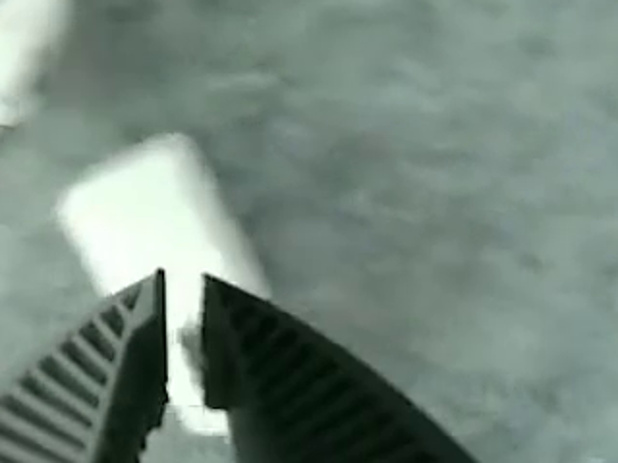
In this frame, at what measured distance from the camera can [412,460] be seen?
9.3cm

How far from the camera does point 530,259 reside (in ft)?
0.56

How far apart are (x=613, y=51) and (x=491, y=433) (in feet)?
0.25

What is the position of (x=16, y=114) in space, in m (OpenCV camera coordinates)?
(-0.051, -0.020, 0.149)

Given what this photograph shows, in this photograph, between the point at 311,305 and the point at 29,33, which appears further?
the point at 311,305

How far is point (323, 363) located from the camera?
4.30 inches

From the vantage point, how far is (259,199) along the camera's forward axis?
0.17 m

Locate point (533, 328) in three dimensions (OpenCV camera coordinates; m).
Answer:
(0.043, 0.019, 0.174)

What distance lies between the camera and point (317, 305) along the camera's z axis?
172 millimetres

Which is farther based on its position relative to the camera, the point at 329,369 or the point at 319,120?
the point at 319,120

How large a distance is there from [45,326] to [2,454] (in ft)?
0.28

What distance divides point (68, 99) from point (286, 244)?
0.165ft

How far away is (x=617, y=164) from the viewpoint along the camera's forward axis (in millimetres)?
167

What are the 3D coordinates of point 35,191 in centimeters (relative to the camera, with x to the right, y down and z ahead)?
(-5.3, -0.8, 16.7)

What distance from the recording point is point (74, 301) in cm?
17.1

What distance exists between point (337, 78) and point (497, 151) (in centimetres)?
3.3

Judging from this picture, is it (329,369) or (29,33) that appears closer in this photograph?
(329,369)

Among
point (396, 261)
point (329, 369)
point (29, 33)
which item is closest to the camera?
point (329, 369)

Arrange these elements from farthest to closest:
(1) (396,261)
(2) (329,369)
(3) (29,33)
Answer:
(1) (396,261)
(3) (29,33)
(2) (329,369)

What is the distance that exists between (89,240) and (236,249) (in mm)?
27

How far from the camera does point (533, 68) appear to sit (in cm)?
16.3

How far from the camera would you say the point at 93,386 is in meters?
0.10
